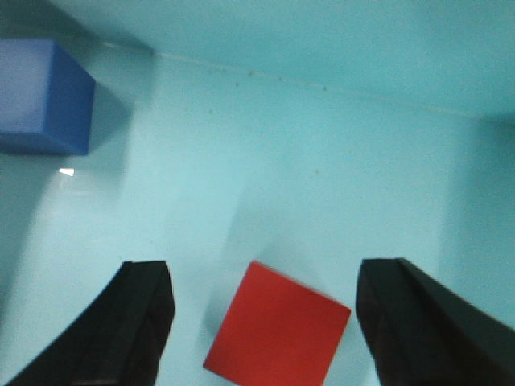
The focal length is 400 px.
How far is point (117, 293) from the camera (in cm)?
9.5
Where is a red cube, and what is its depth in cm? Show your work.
Pixel: (279, 335)
Endpoints: (227, 313), (330, 360)
Size in the image = sqrt((330 - 227)^2 + (360 - 313)^2) = 113 px
Physical size ≈ 3.6 cm
Distance = focal length * physical size / size in the image = 400 * 3.6 / 113 = 12.7 cm
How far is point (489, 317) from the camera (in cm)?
8.3
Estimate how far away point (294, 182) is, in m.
0.177
